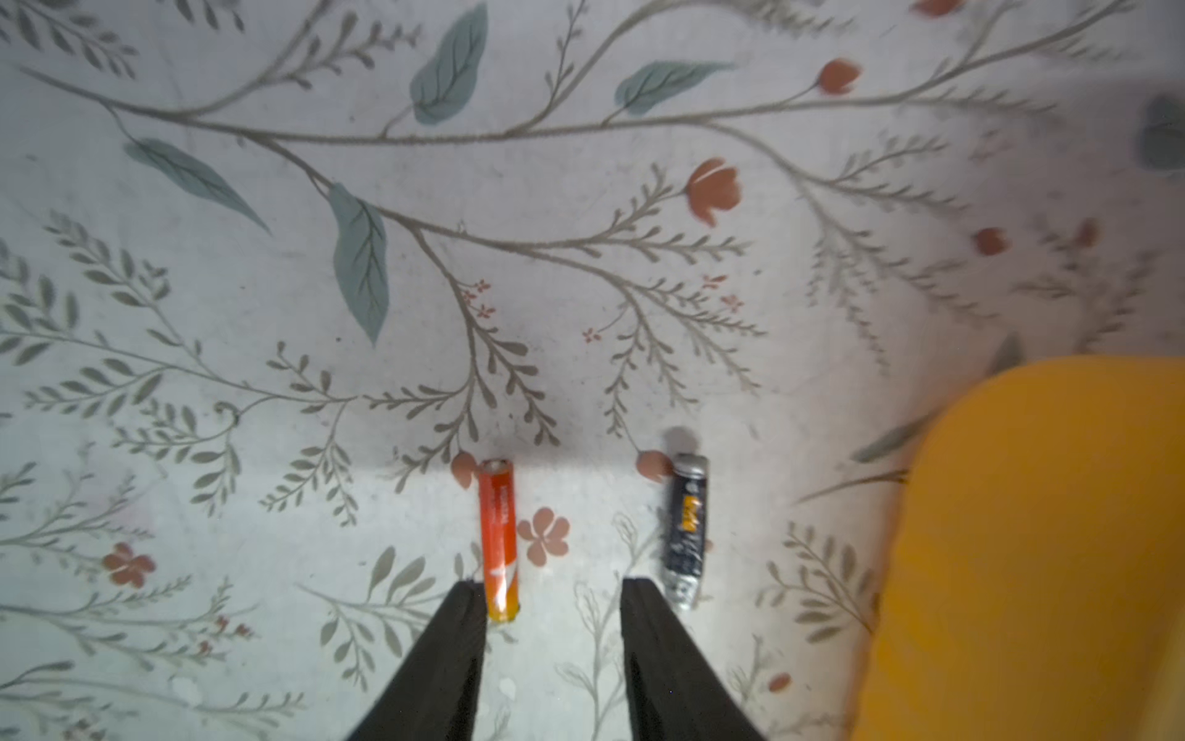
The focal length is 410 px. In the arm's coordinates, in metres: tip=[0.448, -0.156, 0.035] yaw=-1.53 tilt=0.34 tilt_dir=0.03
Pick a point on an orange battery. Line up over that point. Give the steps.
Orange battery: pixel (495, 474)
Spot straight below the gripper: (564, 526)
Error right in the image: about -0.019 m
Error up in the image: about 0.018 m
Image right, in the arm's axes = (cos(yaw), sin(yaw)) = (cos(-1.53), sin(-1.53)) = (0.041, -0.999)
Image up, in the arm's axes = (-sin(yaw), cos(yaw)) = (0.999, 0.041)
Move = error right * image right + error up * image up = -0.019 * (0.041, -0.999) + 0.018 * (0.999, 0.041) = (0.017, 0.020) m
Goal = tip + move = (0.448, -0.156) + (0.017, 0.020) = (0.465, -0.136) m
Length of the move = sqrt(0.017^2 + 0.020^2) = 0.026 m
Lined up before moving (within 0.02 m)? 0.026 >= 0.02, so no
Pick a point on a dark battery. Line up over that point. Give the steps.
Dark battery: pixel (689, 485)
Spot straight below the gripper: (564, 526)
Error right in the image: about 0.036 m
Error up in the image: about 0.016 m
Image right, in the arm's axes = (cos(yaw), sin(yaw)) = (cos(-1.53), sin(-1.53)) = (0.041, -0.999)
Image up, in the arm's axes = (-sin(yaw), cos(yaw)) = (0.999, 0.041)
Move = error right * image right + error up * image up = 0.036 * (0.041, -0.999) + 0.016 * (0.999, 0.041) = (0.017, -0.035) m
Goal = tip + move = (0.448, -0.156) + (0.017, -0.035) = (0.465, -0.191) m
Length of the move = sqrt(0.017^2 + (-0.035)^2) = 0.039 m
Lined up before moving (within 0.02 m)? 0.039 >= 0.02, so no
